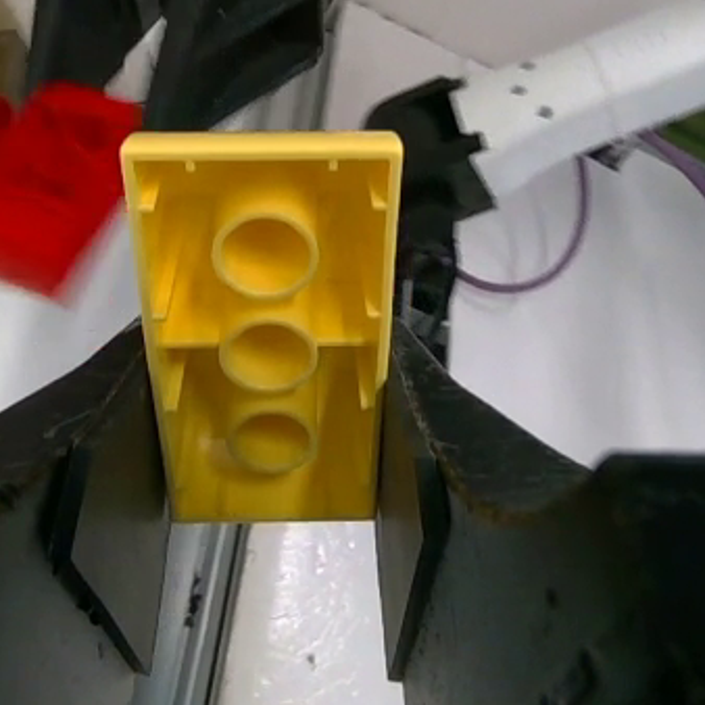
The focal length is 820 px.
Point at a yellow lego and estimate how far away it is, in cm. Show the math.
Pixel: (263, 230)
Edges: (144, 328), (388, 325)
Apparent span = √((388 − 144)² + (328 − 325)²) = 244 px
Actual span ≈ 3.3 cm
Depth = focal length × actual span / apparent span = 820 × 3.3 / 244 = 11.1 cm
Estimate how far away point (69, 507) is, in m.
0.079
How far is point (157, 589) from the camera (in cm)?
12.5
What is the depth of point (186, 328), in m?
0.114
